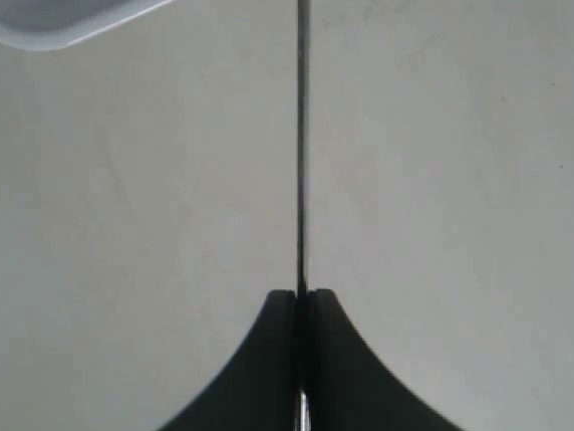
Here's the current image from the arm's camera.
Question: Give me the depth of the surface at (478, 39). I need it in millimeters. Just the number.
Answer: 224

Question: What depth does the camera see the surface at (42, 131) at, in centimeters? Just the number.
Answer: 19.5

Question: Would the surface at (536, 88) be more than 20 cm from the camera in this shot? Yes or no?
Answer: Yes

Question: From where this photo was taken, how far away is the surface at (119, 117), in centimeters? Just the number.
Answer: 19.9

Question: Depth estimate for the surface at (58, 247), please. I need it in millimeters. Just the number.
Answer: 206

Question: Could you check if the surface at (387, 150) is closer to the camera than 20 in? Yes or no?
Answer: Yes

